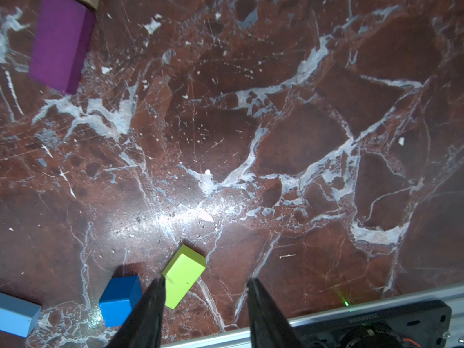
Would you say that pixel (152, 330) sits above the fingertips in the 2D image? no
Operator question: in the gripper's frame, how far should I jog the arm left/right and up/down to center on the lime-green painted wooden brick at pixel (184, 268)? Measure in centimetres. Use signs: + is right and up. [-2.3, -8.0]
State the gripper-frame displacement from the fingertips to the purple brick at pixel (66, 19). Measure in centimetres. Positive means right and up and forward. [-10.3, 11.8, 11.0]
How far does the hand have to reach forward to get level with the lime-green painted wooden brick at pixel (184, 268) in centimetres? 7.4
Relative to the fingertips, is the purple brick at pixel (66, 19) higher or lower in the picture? higher
